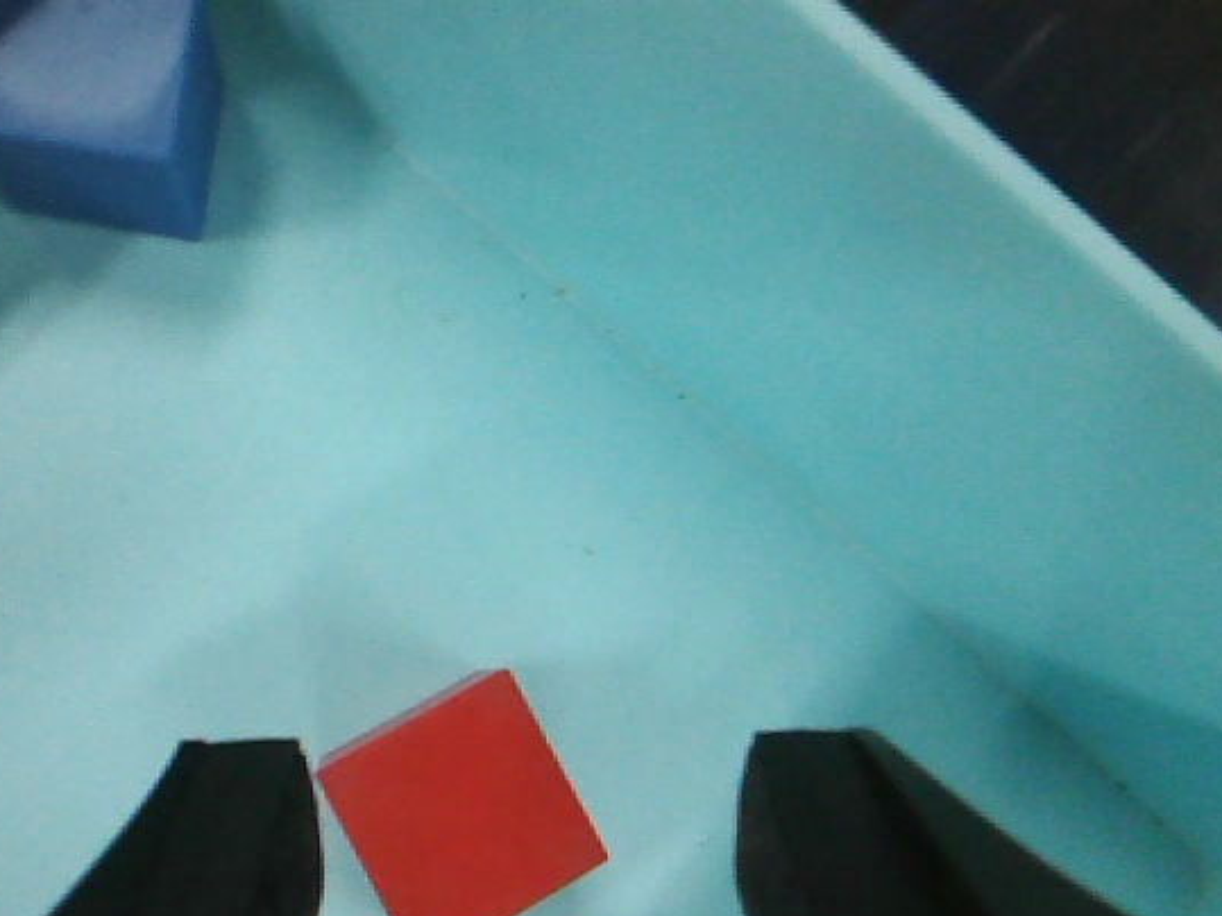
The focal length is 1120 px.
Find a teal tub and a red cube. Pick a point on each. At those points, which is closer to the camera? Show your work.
Teal tub: at (629, 352), depth ≈ 22.8 cm
Red cube: at (461, 815), depth ≈ 18.2 cm
Comparison: 18.2 < 22.8
Answer: red cube
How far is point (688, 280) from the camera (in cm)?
19.2
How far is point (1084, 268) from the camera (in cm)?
13.5
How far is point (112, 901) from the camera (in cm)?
8.7
